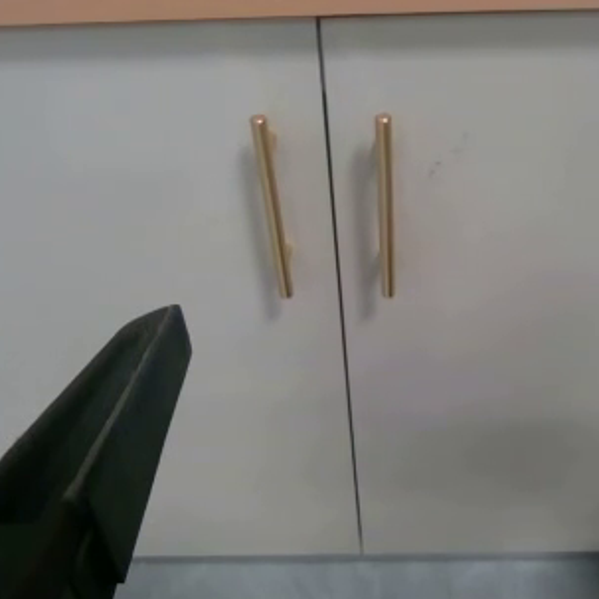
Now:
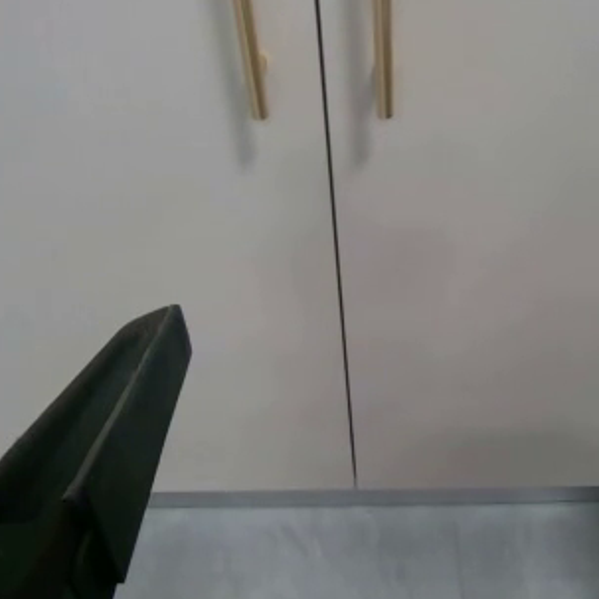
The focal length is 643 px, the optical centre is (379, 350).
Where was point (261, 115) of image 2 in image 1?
[287, 294]
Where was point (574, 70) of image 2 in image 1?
[544, 255]
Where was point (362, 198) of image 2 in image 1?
[369, 343]
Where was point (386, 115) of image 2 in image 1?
[389, 294]
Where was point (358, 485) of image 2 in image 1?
[364, 549]
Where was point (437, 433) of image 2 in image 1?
[433, 512]
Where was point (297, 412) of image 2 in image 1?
[311, 495]
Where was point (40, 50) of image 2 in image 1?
[107, 242]
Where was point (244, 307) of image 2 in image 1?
[267, 419]
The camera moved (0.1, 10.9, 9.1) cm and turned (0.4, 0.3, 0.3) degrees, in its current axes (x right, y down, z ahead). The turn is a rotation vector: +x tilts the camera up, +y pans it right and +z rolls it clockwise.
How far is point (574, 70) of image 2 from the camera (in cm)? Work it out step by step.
In image 1: (544, 255)
Lens distortion: small
Corrected for the turn = (544, 255) rotated by (-0.4, -0.3, -0.3) degrees = (540, 259)
Parallax in y = 259 - 70 = 189 px
Pixels from centre = 259 - 350 = -91 px
Depth = (focal length * move down - pixels from centre * move ahead) / parallax = (643 * 10.9 - (-91) * 9.1) / 189 = (7008.7 - (-828.1)) / 189 = 7836.8 / 189 = 41.5 cm
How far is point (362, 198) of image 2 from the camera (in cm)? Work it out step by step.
In image 1: (369, 343)
Lens distortion: small
Corrected for the turn = (369, 343) rotated by (-0.4, -0.3, -0.3) degrees = (366, 348)
Parallax in y = 348 - 198 = 150 px
Pixels from centre = 348 - 350 = -2 px
Depth = (focal length * move down - pixels from centre * move ahead) / parallax = (643 * 10.9 - (-2) * 9.1) / 150 = (7008.7 - (-18.2)) / 150 = 7026.9 / 150 = 46.8 cm
